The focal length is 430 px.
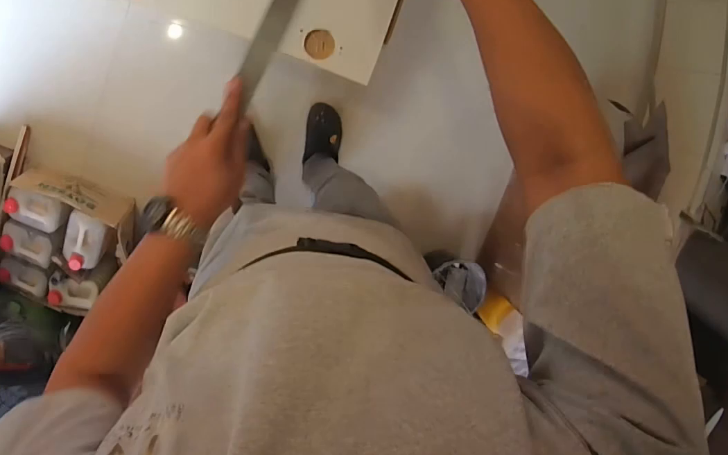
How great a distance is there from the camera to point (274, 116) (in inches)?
47.85

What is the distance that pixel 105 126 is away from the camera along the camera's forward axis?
1.041m

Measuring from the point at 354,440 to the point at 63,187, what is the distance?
113.9 centimetres

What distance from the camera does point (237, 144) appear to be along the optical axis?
439 millimetres

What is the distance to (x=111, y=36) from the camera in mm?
946

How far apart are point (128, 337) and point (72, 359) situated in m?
0.061

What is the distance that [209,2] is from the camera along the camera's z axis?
38.7 centimetres

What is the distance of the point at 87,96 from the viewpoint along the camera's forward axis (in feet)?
3.278

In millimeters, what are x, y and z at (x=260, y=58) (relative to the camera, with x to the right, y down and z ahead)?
(-106, -181, 425)

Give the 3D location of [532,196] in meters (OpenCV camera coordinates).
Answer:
(0.126, -0.018, 0.299)

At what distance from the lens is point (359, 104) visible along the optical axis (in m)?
1.272

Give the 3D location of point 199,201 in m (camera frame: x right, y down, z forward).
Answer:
(-0.166, -0.025, 0.410)

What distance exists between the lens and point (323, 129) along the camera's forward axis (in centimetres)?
120.9

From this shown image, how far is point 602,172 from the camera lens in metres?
0.258
